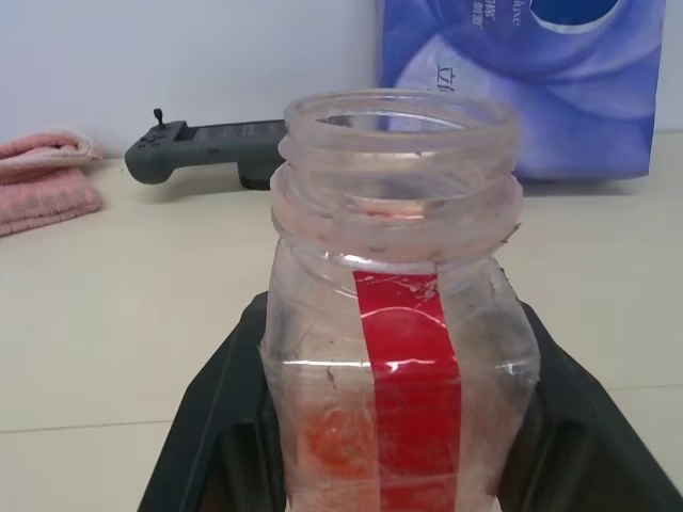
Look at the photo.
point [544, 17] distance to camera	36.3 cm
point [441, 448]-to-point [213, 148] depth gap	34.4 cm
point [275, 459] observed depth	6.3 cm
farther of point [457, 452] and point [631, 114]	point [631, 114]
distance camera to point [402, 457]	6.0 cm
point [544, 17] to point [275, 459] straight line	42.7 cm
